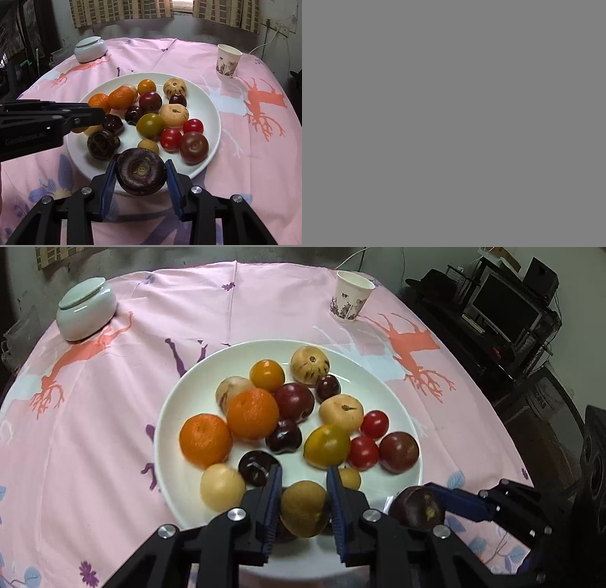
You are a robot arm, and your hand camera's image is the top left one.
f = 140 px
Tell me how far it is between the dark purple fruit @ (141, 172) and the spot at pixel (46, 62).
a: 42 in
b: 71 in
b

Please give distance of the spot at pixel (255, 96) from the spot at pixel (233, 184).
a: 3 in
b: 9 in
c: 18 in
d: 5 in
b

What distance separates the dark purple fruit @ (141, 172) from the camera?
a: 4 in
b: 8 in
a

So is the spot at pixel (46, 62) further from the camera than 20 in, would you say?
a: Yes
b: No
a

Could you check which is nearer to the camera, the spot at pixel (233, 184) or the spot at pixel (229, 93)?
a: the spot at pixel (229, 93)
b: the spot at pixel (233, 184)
b

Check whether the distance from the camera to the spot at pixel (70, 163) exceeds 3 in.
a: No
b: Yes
b

